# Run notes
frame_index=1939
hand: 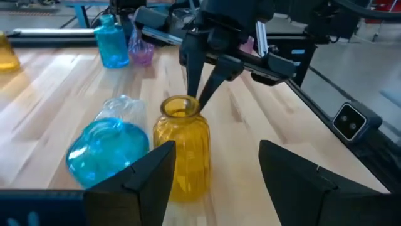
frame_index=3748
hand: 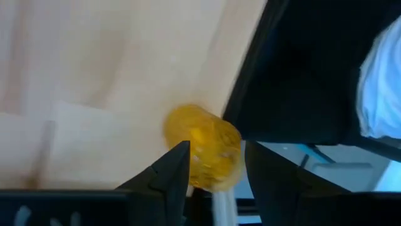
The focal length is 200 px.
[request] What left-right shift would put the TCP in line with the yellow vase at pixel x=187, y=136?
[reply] 0.025 metres left or so.
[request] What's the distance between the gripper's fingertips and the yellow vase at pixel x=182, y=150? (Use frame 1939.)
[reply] The yellow vase at pixel x=182, y=150 is 0.082 metres away.
